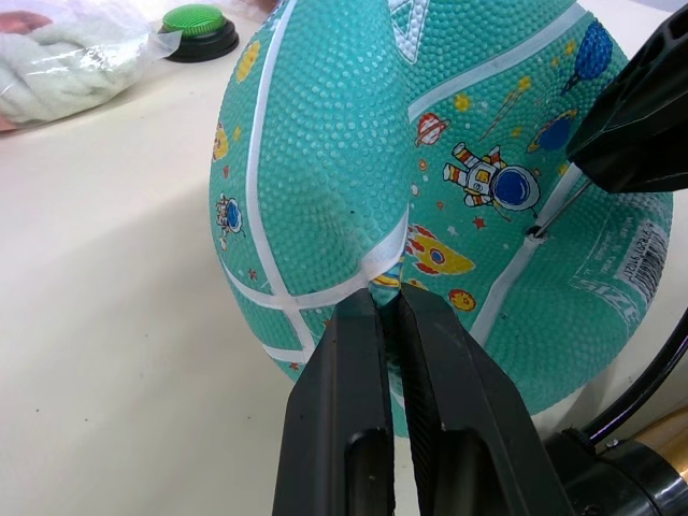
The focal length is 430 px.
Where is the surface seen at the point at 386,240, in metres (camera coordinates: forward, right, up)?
(0.092, 0.009, 0.004)

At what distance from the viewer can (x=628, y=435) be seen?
17.8 cm

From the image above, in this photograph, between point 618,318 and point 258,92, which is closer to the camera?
point 258,92

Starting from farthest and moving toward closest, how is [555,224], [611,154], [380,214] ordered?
[555,224]
[611,154]
[380,214]

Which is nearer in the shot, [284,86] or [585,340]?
[284,86]

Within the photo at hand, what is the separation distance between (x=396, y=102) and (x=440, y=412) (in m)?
0.07

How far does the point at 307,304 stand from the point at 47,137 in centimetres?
35.2

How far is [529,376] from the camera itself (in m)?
0.14

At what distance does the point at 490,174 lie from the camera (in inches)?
6.59

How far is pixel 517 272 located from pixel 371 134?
99mm

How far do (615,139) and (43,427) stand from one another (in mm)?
246

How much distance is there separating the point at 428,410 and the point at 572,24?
14.3 cm

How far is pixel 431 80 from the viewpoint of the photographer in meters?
0.14

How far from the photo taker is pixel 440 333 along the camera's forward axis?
0.07m

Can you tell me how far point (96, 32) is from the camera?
0.36 metres

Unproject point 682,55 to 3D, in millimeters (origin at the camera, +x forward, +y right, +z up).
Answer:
(99, 81, 48)

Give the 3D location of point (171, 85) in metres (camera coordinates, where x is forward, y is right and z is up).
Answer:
(0.398, -0.162, 0.163)

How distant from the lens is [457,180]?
0.17 m

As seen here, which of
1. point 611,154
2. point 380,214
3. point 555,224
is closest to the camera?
point 380,214

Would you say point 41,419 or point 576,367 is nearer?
point 576,367

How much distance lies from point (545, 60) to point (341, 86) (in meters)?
0.09

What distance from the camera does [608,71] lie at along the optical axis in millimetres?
148

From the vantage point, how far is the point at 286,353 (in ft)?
0.39
